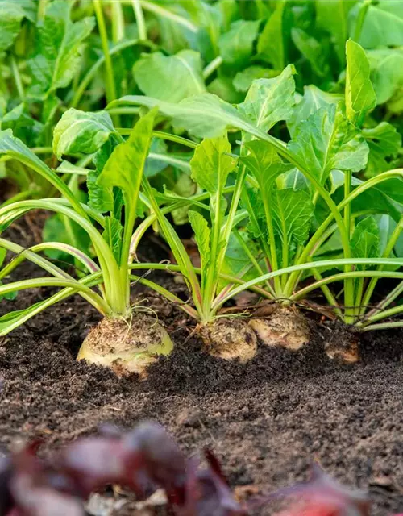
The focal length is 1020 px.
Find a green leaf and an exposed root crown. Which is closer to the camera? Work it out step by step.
Green leaf: pixel (196, 114), depth ≈ 99.8 cm
Exposed root crown: pixel (126, 344), depth ≈ 110.1 cm
Comparison: 99.8 < 110.1
Closer to the camera: green leaf
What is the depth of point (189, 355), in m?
1.14
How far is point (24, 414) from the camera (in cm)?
97.9
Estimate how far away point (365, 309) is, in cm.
121.0
